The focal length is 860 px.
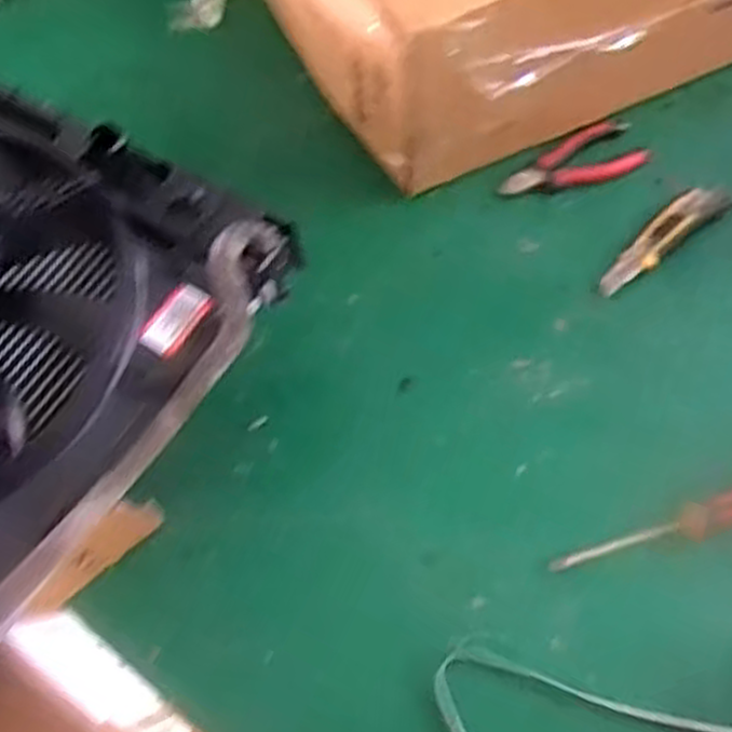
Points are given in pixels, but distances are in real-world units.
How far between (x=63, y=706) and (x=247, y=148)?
58.4 centimetres

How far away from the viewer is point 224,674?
2.312 feet

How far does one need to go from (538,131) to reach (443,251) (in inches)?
5.99

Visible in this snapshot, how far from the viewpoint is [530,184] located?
82.5 cm

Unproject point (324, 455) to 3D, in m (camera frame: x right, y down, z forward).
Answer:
(-0.037, 0.079, 0.773)

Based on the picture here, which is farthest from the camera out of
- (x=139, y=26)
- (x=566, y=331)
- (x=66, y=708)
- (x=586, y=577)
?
(x=139, y=26)

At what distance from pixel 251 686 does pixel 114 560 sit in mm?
152

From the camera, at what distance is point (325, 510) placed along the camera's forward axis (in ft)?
2.491

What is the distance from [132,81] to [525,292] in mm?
494

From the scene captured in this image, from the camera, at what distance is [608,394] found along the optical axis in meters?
0.784

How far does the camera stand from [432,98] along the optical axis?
2.510ft

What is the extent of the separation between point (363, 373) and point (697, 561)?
0.326 metres

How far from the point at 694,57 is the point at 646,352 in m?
0.315

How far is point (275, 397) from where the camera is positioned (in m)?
0.785

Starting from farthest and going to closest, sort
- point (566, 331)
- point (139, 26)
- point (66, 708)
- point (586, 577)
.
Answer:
point (139, 26)
point (566, 331)
point (586, 577)
point (66, 708)

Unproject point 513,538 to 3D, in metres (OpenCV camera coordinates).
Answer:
(0.126, 0.147, 0.740)

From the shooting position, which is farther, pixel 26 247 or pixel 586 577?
pixel 586 577

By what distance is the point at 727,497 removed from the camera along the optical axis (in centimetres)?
71.1

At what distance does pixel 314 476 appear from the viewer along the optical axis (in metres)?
0.768

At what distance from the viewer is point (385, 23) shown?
0.711m

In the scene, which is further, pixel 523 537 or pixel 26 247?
pixel 523 537

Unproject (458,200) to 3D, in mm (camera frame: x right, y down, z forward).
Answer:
(94, -169, 875)

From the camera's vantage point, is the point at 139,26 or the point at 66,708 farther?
the point at 139,26
